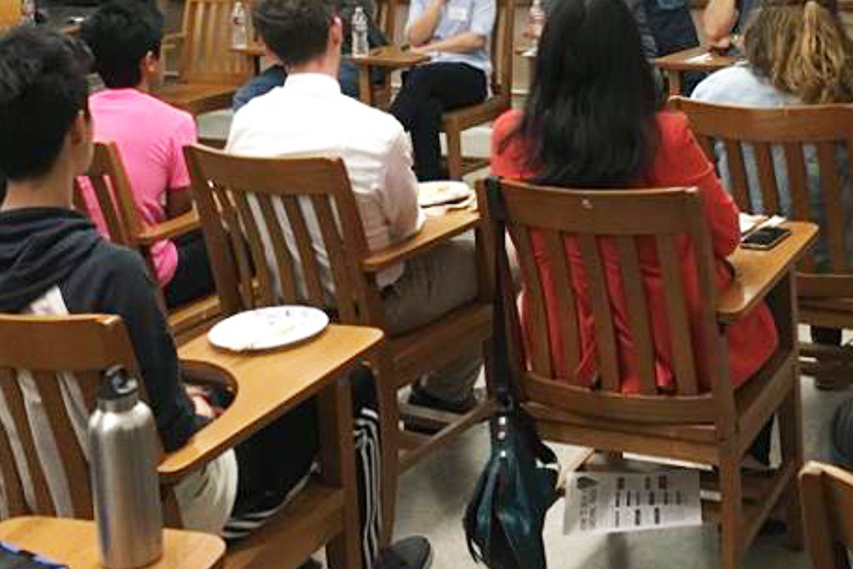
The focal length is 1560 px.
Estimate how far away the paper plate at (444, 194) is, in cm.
337.7
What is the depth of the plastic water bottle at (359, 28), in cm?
593.0
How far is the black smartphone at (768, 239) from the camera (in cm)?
288.1
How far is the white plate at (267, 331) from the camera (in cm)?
236.9
